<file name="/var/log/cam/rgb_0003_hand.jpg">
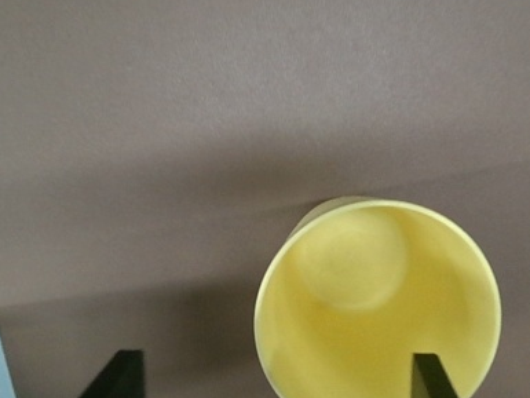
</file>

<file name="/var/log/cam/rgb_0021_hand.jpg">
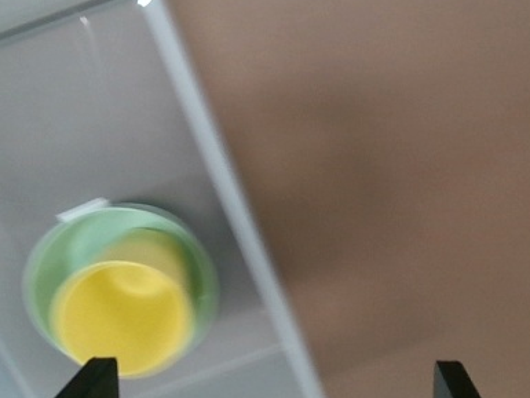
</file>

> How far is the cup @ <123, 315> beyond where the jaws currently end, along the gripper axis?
Around 178 mm.
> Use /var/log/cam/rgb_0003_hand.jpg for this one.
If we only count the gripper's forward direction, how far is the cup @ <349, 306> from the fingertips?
Around 87 mm.
